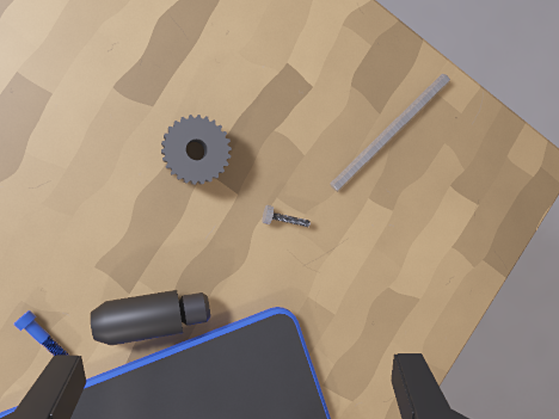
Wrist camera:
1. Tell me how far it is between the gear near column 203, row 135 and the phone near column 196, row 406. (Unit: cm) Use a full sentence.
Between the gear near column 203, row 135 and the phone near column 196, row 406, the distance is 13.3 cm.
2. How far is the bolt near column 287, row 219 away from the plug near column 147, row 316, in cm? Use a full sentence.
The segment joining the bolt near column 287, row 219 and the plug near column 147, row 316 has a length of 8.2 cm.
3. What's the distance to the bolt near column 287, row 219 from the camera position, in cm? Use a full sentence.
The bolt near column 287, row 219 lies at roughly 27.2 cm from the camera.
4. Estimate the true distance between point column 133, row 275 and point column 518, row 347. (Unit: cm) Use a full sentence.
Point column 133, row 275 and point column 518, row 347 sit about 129.7 cm from each other.
